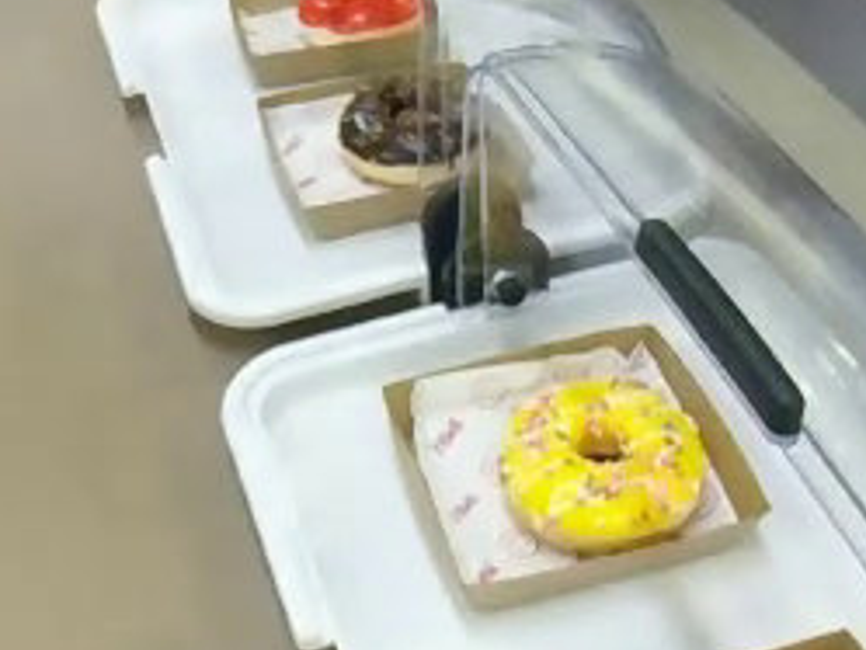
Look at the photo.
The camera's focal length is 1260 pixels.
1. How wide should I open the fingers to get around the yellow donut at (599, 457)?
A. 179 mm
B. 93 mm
B. 93 mm
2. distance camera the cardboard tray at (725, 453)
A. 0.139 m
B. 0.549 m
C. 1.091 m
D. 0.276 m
B. 0.549 m
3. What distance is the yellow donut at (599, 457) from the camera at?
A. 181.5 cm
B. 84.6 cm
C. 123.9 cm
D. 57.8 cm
D. 57.8 cm
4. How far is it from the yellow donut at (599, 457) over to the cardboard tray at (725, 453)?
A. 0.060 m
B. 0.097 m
A. 0.060 m
